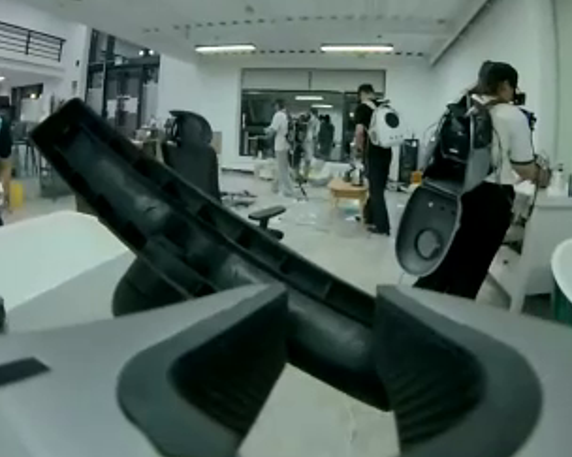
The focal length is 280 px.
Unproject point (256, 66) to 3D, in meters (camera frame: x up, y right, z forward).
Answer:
(2.692, -0.576, 4.325)

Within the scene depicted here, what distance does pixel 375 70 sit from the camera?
391.2 centimetres

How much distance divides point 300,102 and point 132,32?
10.673ft

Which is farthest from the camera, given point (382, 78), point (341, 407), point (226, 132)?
point (226, 132)

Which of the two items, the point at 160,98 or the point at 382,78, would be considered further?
the point at 160,98

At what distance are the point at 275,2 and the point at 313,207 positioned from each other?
2.90m

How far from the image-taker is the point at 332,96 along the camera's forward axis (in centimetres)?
420.6

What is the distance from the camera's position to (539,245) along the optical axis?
1.23 metres

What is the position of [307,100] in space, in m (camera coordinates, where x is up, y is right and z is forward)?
(2.069, 0.318, 4.319)

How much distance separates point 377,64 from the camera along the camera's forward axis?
3.88 m

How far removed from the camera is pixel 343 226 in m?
3.16

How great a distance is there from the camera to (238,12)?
11.244 feet

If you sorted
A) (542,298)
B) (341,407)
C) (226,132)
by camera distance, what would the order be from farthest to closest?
(226,132) > (542,298) > (341,407)

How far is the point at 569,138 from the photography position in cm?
139.4

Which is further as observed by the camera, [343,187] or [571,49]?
[343,187]

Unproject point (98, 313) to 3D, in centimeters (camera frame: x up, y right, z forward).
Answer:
(-34.8, -70.2, 104.2)

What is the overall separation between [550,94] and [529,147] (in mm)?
1187

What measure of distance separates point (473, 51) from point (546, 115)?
72.14 inches

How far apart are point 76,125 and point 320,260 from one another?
231.8cm

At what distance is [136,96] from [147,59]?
75.1 cm

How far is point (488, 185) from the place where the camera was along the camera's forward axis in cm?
109.4

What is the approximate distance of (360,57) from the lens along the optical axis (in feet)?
12.78

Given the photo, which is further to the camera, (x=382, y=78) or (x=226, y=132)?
(x=226, y=132)
